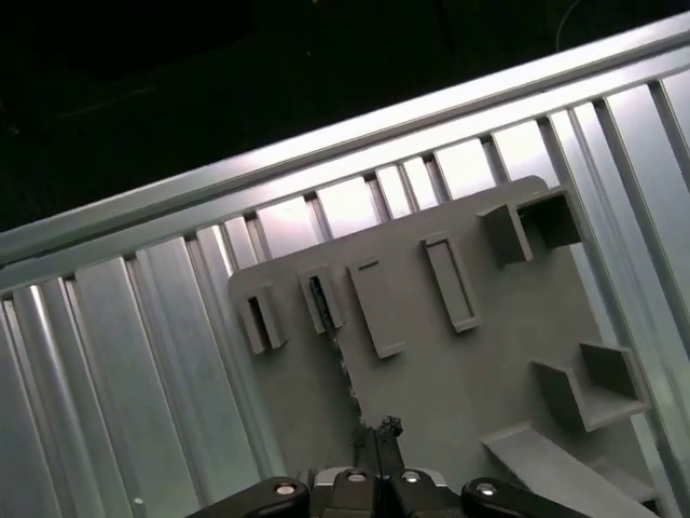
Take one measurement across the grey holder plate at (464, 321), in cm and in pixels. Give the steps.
Physical size ~ 20.4 cm
Edge pixels: (277, 430), (596, 327)
Size in pixels = sqrt((596 - 277)**2 + (430 - 327)**2) = 335 px
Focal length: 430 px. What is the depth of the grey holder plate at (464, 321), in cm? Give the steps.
Depth = focal length * physical size / size in pixels = 430 * 20.4 / 335 = 26.2 cm
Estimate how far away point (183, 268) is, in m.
0.264
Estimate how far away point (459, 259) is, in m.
0.249
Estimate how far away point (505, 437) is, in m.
0.251
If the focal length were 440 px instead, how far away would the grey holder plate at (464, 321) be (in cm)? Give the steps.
Depth = focal length * physical size / size in pixels = 440 * 20.4 / 335 = 26.8 cm
